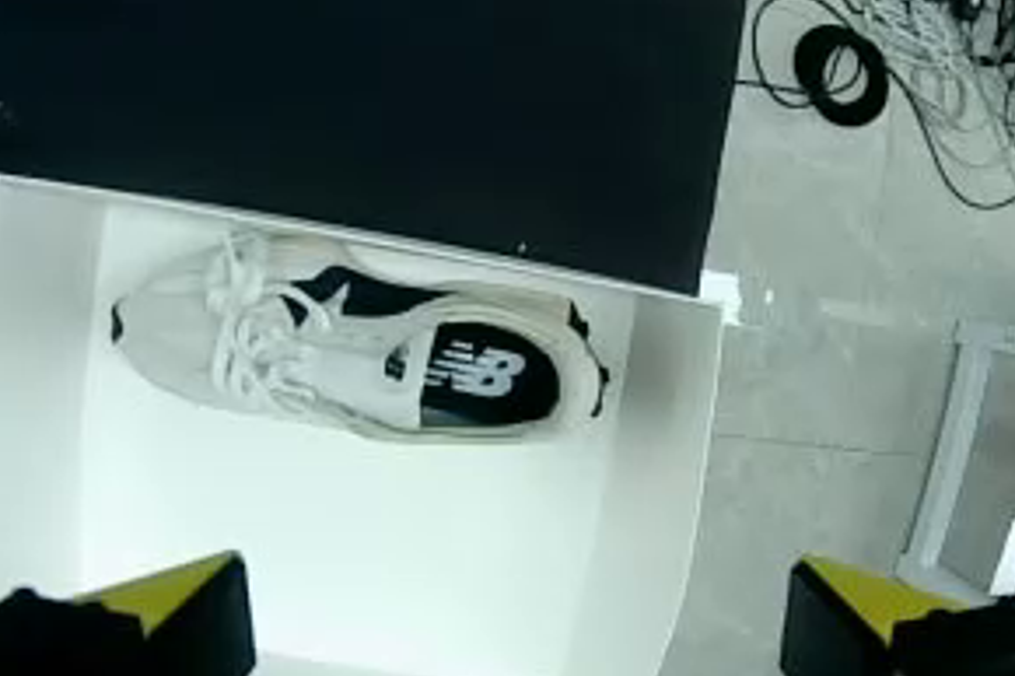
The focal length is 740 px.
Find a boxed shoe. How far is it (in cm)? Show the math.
Pixel: (372, 348)
Edge pixels: (346, 424), (372, 276)
Apparent span = sqrt((372 - 346)**2 + (424 - 276)**2) = 150 px
Actual span ~ 8.2 cm
Depth = focal length * actual span / apparent span = 740 * 8.2 / 150 = 40.5 cm
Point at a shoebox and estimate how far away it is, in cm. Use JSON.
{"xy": [425, 625], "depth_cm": 48.0}
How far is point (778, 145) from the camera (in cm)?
126.7
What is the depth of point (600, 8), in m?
0.463
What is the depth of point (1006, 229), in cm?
132.2
